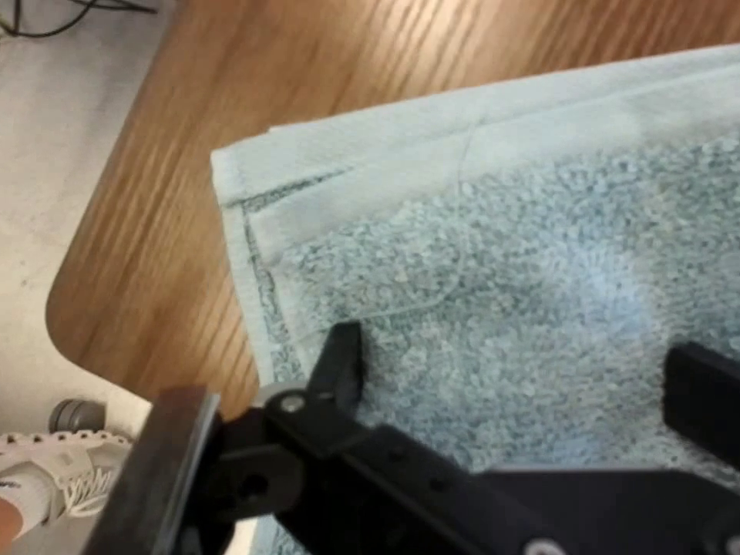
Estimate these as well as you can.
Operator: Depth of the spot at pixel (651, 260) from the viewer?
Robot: 13.7 cm
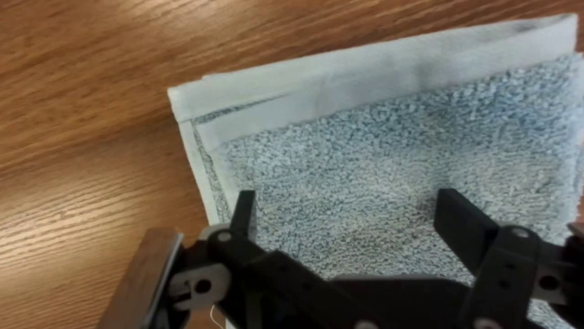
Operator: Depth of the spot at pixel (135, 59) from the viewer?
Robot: 17.2 cm
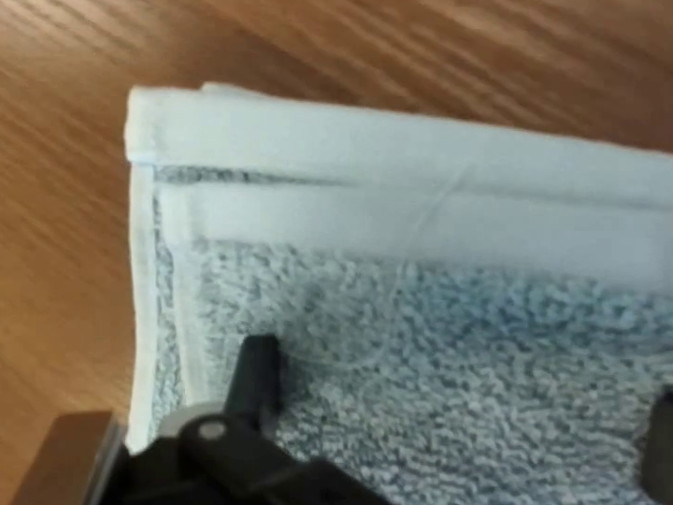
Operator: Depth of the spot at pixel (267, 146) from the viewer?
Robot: 14.9 cm
